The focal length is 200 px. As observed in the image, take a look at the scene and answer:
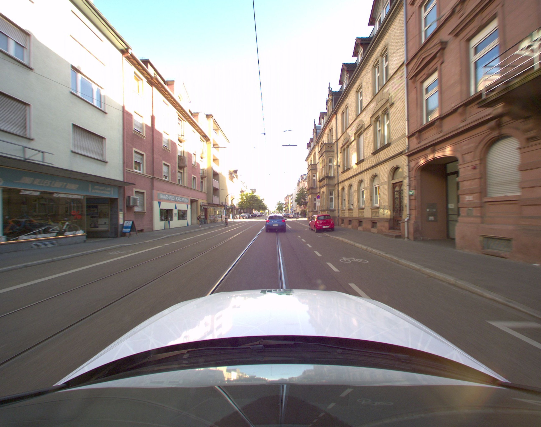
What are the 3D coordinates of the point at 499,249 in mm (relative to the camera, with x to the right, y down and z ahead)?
(6949, 1117, 6236)

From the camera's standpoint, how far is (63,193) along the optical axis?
1052 cm

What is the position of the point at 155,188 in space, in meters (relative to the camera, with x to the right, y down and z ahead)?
(-10.97, -2.18, 18.64)

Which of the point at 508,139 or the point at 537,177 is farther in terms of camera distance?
the point at 508,139

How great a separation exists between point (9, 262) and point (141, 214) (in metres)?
10.6

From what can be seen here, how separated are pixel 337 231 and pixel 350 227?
10.5 ft

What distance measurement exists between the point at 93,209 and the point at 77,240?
4119mm

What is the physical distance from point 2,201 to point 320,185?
79.9 feet

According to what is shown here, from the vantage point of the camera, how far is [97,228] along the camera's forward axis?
1449cm

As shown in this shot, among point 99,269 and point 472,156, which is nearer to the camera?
point 99,269

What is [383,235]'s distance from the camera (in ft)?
40.6

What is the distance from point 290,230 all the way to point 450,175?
464 inches

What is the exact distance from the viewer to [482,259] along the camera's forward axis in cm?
596

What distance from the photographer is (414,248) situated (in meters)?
7.94

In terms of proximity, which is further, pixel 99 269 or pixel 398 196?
pixel 398 196

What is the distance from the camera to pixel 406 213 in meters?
10.6

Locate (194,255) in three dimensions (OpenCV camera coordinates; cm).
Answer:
(-299, 161, 758)

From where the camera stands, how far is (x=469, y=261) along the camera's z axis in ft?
19.0

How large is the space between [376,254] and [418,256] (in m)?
1.45

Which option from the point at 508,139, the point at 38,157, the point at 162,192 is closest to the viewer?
the point at 508,139

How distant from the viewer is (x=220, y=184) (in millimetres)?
38038

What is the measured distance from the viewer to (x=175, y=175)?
73.7 feet

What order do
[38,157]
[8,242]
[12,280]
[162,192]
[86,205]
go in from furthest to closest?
[162,192]
[86,205]
[38,157]
[8,242]
[12,280]
